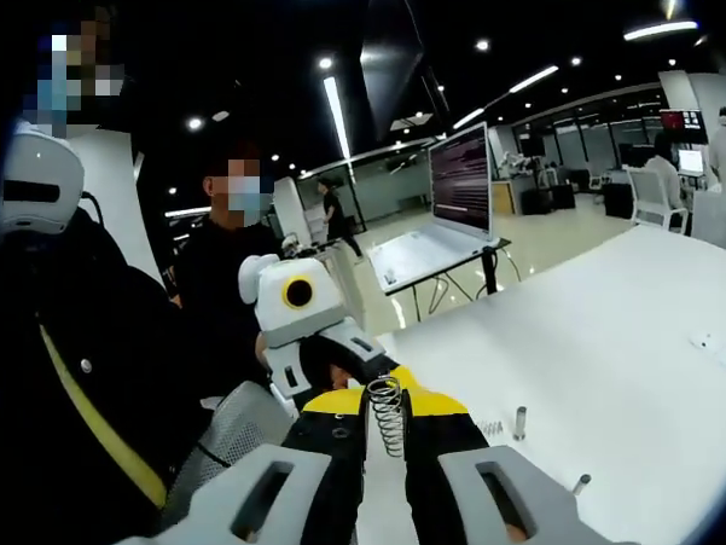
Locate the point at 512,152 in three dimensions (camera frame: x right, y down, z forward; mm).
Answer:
(3299, -2725, 4559)

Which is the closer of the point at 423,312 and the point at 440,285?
the point at 423,312

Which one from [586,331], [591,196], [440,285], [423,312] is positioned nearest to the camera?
[586,331]

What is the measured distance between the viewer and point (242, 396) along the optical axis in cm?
24.6

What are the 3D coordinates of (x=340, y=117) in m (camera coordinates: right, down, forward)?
(-0.427, -2.603, 3.737)

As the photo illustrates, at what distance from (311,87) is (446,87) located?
264.6 cm

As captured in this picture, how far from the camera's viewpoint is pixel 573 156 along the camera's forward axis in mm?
3641

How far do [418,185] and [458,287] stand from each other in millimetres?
3447

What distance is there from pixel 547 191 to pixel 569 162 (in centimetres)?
104.6

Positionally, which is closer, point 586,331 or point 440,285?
point 586,331

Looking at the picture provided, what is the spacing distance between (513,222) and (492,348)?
15.348ft

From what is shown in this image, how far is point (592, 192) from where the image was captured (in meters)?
3.580

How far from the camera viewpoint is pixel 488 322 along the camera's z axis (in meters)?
0.479

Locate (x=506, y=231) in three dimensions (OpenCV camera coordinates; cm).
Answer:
(242.8, -71.5, 381.7)

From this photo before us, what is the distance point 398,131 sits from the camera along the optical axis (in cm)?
519.9

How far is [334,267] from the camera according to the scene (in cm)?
222.5

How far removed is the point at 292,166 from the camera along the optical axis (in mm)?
5308

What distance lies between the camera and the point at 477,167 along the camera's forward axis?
0.461 meters

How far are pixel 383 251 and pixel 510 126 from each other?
19.280 feet

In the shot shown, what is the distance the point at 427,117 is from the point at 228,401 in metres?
6.022

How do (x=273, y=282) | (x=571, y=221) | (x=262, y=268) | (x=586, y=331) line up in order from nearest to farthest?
(x=273, y=282) → (x=262, y=268) → (x=586, y=331) → (x=571, y=221)

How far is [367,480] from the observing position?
0.800ft

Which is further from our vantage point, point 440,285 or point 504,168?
point 504,168
